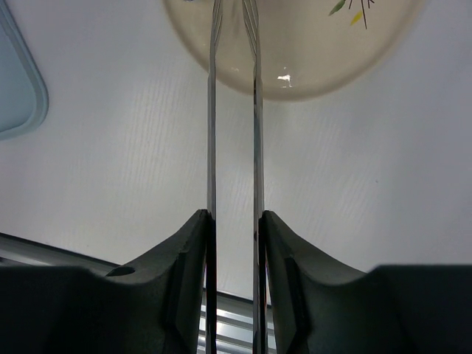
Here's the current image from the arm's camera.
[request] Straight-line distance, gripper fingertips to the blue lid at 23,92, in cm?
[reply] Approximately 25.3 centimetres.
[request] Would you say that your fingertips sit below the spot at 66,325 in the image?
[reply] No.
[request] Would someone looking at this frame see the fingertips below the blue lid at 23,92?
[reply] Yes.
